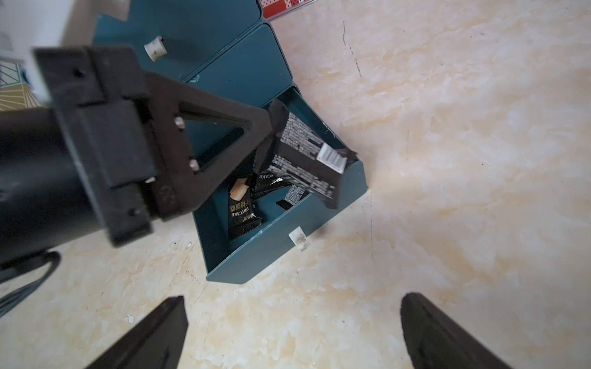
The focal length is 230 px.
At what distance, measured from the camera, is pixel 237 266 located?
242 mm

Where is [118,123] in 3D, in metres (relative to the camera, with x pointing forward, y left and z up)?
(0.083, 0.065, 0.021)

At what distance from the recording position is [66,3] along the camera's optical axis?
0.098 metres

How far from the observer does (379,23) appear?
392 mm

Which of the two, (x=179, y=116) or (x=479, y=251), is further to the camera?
(x=479, y=251)

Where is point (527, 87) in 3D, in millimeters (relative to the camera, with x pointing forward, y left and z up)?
(262, -256, 100)

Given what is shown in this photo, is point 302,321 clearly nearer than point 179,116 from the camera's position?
No

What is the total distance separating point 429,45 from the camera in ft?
1.098

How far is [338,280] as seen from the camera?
0.246m

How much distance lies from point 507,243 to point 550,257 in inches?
1.09

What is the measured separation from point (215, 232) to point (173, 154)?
19.6 centimetres

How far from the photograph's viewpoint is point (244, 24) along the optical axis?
214 mm

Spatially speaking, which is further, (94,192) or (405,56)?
(405,56)

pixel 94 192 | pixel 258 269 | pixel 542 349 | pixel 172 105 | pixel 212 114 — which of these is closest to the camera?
pixel 94 192

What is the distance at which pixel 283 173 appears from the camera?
0.176 m

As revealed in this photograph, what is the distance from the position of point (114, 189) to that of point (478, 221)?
0.918 feet

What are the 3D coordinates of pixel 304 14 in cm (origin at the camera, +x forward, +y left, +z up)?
(48.6, -1.8, 33.4)

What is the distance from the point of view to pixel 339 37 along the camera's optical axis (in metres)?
0.414

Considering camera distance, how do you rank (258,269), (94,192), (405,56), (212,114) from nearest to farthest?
(94,192) → (212,114) → (258,269) → (405,56)

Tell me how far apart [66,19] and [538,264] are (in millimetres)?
342

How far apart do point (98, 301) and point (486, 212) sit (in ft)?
1.716

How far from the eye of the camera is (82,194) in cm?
9.3

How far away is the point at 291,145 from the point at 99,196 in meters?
0.122
